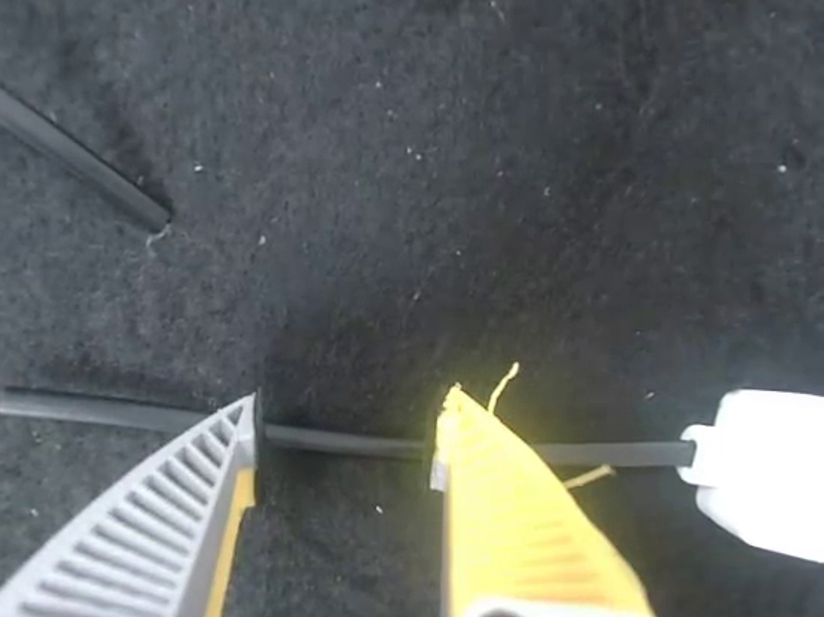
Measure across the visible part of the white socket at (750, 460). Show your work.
Real size ≈ 3.0 cm
Edges: (750, 390), (750, 544)
Size in the image = 544 - 390 = 154 px
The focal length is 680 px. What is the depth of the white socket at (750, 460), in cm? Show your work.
Distance from the camera = focal length × real size / size in the image = 680 × 3.0 / 154 = 13.2 cm
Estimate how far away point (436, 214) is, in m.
0.137
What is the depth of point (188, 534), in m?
0.091
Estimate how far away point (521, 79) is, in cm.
13.7
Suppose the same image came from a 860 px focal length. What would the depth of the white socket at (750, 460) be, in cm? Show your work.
Distance from the camera = focal length × real size / size in the image = 860 × 3.0 / 154 = 16.8 cm
